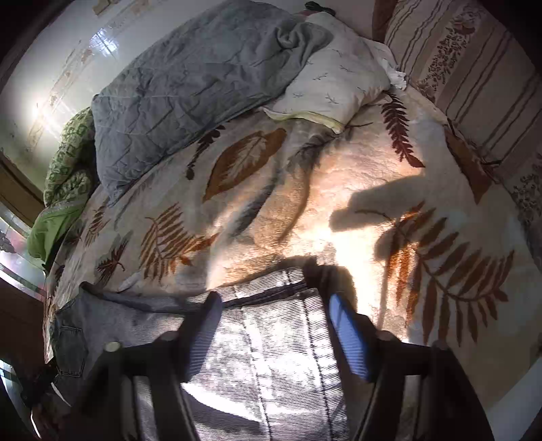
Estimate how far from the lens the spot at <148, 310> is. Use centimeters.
Estimated at 21.6 centimeters.

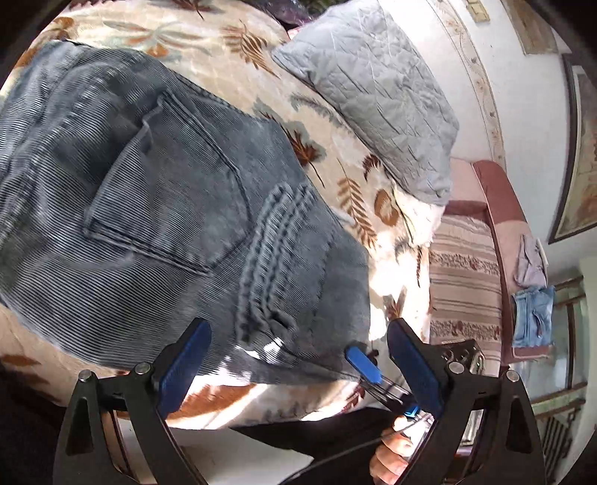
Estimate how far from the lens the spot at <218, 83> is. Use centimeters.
Estimated at 20.4 centimeters.

